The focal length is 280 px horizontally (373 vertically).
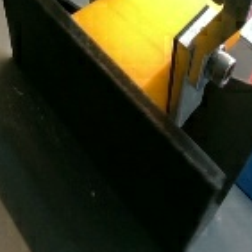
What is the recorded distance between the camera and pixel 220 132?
172mm

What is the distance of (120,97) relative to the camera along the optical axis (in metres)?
0.10

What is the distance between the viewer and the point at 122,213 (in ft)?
0.38

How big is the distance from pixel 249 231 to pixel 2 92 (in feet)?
0.59

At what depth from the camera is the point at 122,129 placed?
10.2 cm

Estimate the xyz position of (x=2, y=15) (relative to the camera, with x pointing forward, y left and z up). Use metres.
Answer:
(0.201, 0.089, 0.060)

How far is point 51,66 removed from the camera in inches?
4.94

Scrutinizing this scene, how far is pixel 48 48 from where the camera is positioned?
0.12m

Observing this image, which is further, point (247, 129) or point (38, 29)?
point (247, 129)

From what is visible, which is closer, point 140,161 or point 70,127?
point 140,161

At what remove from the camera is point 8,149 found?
0.10 metres

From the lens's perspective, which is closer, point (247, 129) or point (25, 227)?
point (25, 227)

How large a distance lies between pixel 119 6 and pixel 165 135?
0.06 metres

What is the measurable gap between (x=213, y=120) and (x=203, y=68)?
0.08 metres

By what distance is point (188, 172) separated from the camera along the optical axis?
0.276 feet

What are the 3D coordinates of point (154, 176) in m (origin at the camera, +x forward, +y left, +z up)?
(0.098, -0.010, -0.013)
